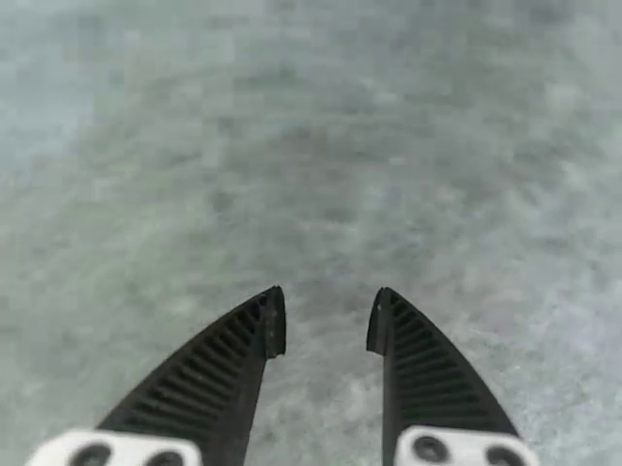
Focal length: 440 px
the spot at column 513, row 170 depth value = 12 centimeters
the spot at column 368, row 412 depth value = 15 centimeters
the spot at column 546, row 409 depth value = 15 centimeters
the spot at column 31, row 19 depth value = 10 centimeters
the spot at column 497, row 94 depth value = 11 centimeters
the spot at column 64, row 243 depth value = 12 centimeters
